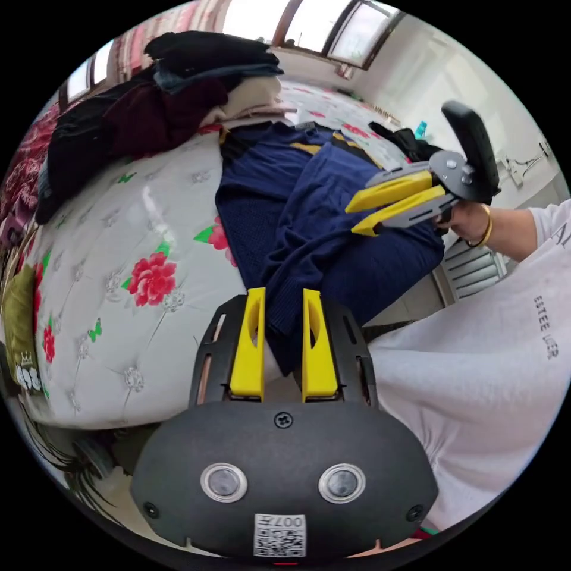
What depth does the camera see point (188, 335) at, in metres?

about 0.222 metres

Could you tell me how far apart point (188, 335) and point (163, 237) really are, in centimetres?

about 19.1 centimetres

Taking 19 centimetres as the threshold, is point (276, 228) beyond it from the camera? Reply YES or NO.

YES

